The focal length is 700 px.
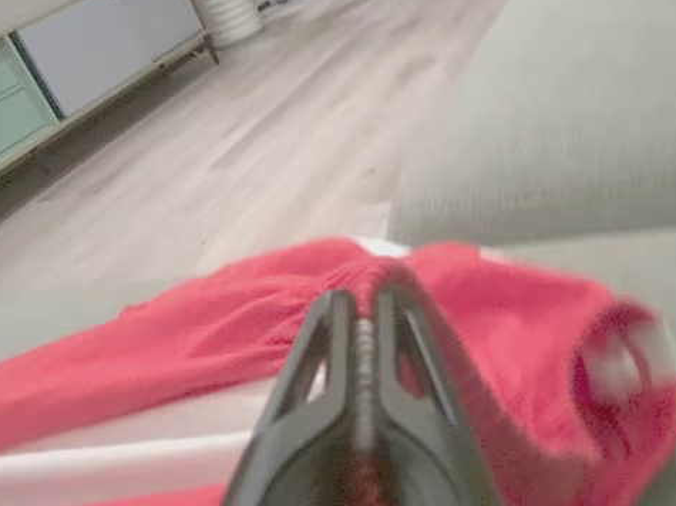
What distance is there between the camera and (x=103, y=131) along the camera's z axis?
281.3 centimetres

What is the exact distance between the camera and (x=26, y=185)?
252.3 cm

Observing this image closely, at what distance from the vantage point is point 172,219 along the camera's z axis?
1685 millimetres

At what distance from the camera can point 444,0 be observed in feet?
8.49

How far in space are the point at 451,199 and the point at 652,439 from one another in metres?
0.34

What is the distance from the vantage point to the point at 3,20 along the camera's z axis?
262.6 centimetres

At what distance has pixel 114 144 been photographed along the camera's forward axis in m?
2.57

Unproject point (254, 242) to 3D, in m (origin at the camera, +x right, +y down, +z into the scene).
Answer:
(-0.168, -0.021, 1.416)

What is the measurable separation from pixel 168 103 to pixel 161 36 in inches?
10.71

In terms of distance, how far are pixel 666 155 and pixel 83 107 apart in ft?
7.71

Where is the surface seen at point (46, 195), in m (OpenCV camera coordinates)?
(-0.954, -0.189, 2.318)

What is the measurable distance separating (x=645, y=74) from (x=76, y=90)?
229.9 centimetres

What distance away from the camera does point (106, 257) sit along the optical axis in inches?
64.98

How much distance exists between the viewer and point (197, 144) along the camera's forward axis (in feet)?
7.13

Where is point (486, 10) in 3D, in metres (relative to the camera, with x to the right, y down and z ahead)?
(0.482, -0.790, 2.269)

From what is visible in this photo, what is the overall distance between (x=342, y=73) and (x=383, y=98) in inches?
17.10

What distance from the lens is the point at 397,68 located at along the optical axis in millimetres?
2067

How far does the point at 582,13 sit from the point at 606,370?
1.802 ft
